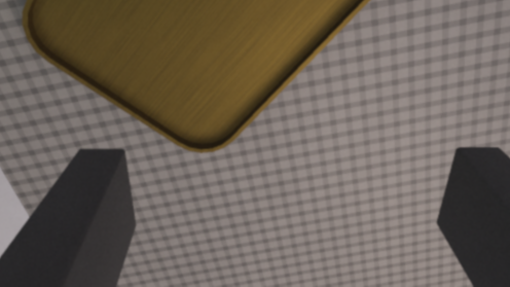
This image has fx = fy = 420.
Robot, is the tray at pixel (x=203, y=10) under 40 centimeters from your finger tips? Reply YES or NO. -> YES
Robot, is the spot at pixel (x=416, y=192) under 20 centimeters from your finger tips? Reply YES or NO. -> NO
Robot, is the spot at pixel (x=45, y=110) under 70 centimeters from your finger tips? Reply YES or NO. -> YES
